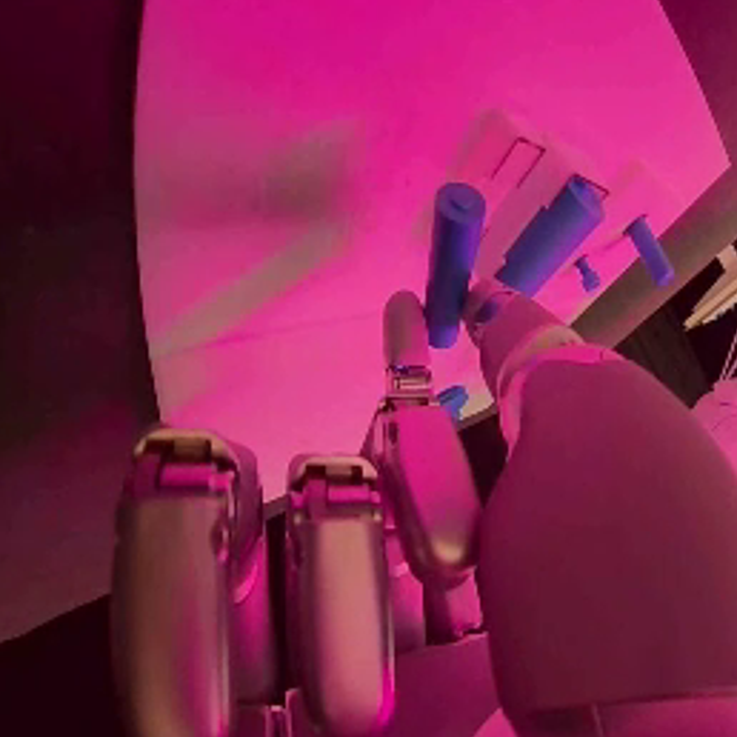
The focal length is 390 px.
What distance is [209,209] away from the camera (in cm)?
11.4

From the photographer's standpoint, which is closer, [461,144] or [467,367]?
[461,144]

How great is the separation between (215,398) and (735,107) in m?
0.355

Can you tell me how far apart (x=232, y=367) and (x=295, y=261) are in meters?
0.056

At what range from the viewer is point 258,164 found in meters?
0.111

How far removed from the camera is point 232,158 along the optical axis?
10.5 cm

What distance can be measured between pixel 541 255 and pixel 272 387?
14.7 centimetres

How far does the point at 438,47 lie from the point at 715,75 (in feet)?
0.592

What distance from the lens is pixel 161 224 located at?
10.9cm

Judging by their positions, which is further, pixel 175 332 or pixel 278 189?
pixel 175 332

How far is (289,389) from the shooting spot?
221 mm

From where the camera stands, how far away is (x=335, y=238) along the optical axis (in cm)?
15.0

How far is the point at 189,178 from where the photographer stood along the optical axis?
10.3cm

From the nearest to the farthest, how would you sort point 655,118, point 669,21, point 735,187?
point 669,21, point 655,118, point 735,187

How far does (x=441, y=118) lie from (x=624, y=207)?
0.524 feet

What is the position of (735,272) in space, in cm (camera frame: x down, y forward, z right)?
(-32.5, 93.6, 128.0)

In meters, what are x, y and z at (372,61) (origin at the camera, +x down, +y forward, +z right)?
(-0.070, 0.099, -0.003)

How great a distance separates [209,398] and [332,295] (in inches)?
2.86

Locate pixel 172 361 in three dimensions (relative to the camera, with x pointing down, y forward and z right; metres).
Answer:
(-0.004, 0.155, -0.082)

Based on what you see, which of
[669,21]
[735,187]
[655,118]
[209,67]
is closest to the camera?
[209,67]

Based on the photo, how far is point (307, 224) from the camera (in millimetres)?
138

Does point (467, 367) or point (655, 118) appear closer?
point (655, 118)

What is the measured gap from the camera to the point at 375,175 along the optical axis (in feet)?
0.436
